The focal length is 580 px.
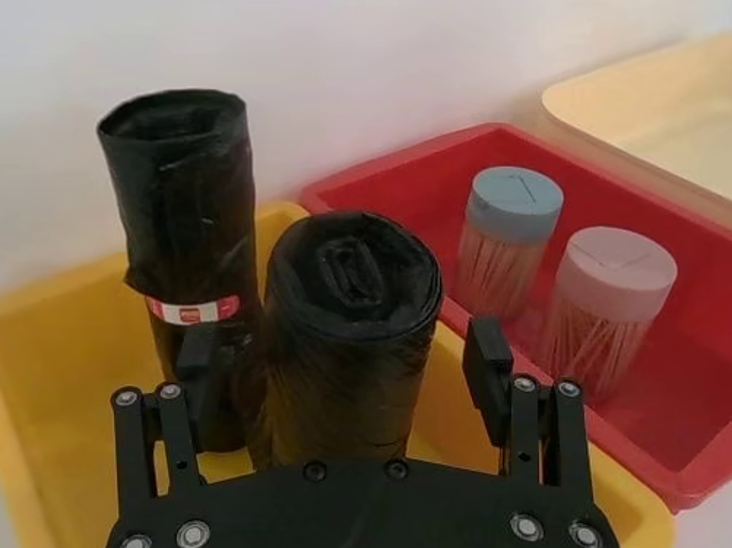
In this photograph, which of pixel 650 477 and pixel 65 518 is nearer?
pixel 650 477

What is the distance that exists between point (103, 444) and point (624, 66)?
508mm

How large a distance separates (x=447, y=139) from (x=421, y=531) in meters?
0.342

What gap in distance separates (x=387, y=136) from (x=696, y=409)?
23.9cm

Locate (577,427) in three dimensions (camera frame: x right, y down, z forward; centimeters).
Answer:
(5.2, 3.8, 14.4)

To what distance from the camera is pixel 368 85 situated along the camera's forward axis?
350 millimetres

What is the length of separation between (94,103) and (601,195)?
29.4cm

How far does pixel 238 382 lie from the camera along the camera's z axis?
0.248 meters

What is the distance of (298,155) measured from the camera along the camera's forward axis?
1.108ft

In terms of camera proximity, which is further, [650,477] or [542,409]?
[650,477]

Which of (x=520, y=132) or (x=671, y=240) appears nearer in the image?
(x=671, y=240)

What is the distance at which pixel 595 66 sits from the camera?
1.689ft

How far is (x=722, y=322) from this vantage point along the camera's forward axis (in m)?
0.336

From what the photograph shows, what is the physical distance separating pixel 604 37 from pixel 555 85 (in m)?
0.081

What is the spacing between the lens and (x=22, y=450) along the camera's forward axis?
0.197 metres

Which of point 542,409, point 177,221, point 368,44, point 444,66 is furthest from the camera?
point 444,66

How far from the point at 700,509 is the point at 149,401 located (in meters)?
0.261

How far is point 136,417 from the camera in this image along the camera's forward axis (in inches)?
5.45

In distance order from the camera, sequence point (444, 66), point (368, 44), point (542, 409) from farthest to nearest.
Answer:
1. point (444, 66)
2. point (368, 44)
3. point (542, 409)

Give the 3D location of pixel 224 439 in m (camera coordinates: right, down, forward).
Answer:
(-0.066, 0.077, 0.263)

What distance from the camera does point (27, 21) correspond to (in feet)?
0.675

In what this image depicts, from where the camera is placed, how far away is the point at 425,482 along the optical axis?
11.4 centimetres

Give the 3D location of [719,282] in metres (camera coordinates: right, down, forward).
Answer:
(0.195, 0.005, 0.329)
